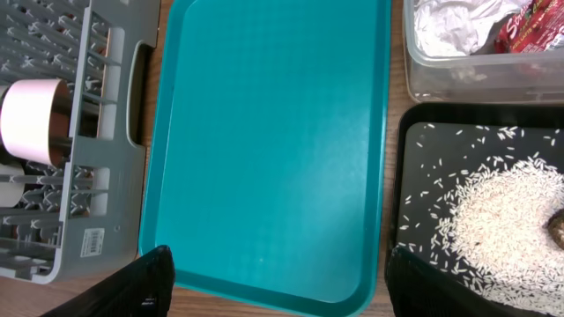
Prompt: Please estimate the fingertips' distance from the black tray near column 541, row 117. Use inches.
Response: 12

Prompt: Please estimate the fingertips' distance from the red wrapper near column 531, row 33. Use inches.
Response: 13

